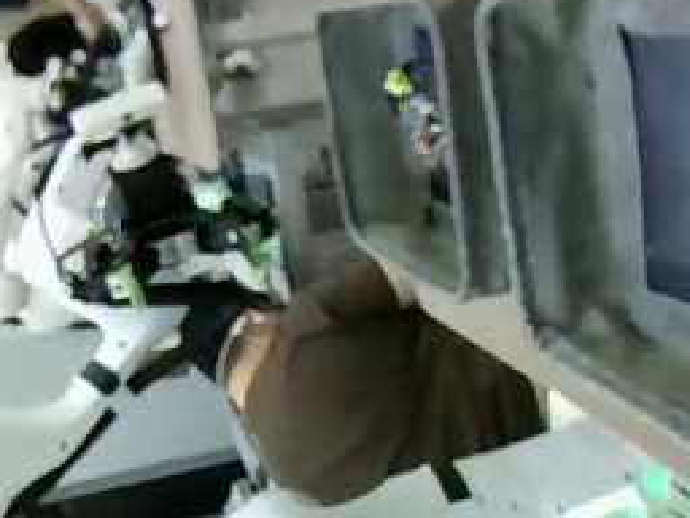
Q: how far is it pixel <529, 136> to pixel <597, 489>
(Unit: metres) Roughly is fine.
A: roughly 0.45 metres
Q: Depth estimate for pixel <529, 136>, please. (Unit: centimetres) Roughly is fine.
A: roughly 60 centimetres
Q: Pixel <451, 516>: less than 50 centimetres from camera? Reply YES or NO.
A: NO
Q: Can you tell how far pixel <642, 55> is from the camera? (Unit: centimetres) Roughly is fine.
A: roughly 55 centimetres
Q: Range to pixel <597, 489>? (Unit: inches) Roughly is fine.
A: roughly 36 inches
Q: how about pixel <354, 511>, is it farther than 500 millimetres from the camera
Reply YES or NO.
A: YES
